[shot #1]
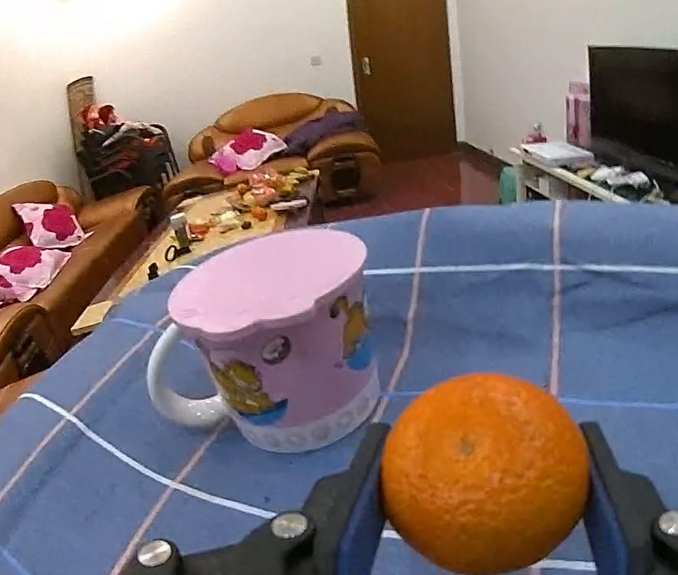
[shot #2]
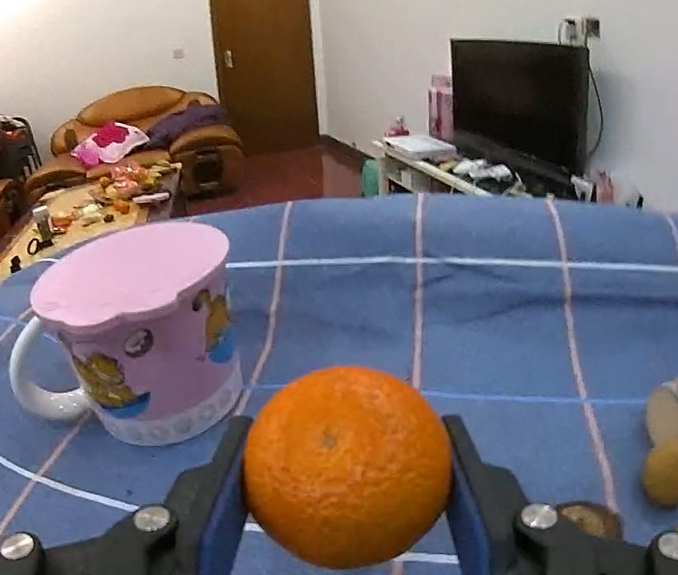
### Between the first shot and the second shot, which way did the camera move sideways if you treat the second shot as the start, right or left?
left

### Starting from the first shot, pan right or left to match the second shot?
right

